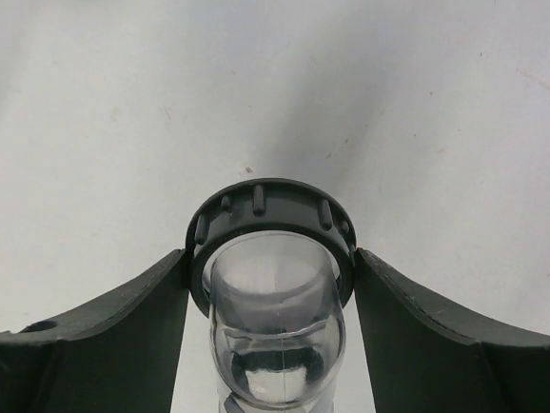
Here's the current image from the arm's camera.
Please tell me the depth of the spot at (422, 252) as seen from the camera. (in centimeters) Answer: Roughly 27.0 centimeters from the viewpoint.
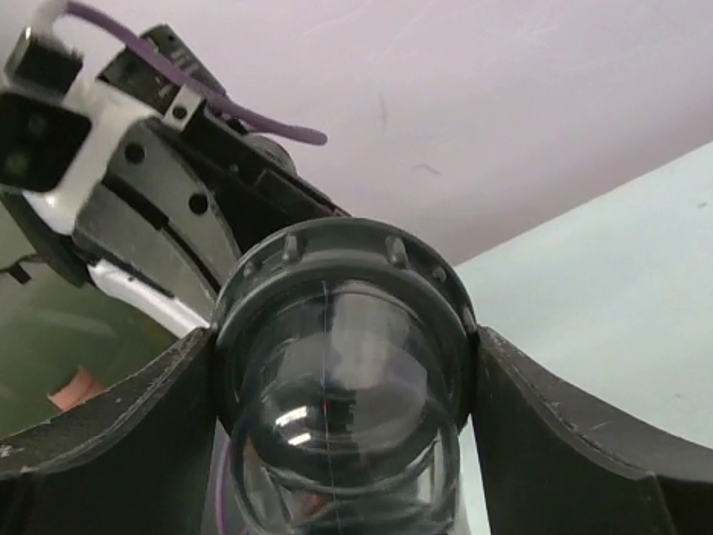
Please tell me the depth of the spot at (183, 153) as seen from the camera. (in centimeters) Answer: Roughly 23.2 centimeters from the viewpoint.
